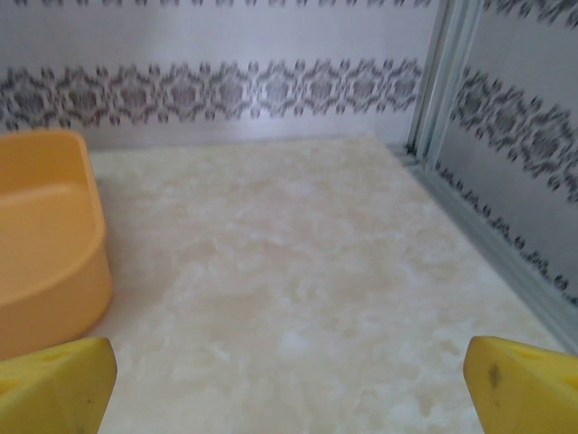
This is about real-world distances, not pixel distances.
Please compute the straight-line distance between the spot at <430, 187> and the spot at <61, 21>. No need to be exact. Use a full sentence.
Taking depth into account, the spot at <430, 187> and the spot at <61, 21> are 463 millimeters apart.
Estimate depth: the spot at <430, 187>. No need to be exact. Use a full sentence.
The spot at <430, 187> lies at roughly 447 millimeters from the camera.
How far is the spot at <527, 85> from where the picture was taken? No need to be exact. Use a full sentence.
The spot at <527, 85> has a depth from the camera of 360 millimeters.
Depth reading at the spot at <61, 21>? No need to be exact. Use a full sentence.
The spot at <61, 21> sits 380 millimeters from the camera.
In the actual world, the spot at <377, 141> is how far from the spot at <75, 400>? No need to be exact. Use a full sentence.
The 3D distance between the spot at <377, 141> and the spot at <75, 400> comes to 490 millimeters.
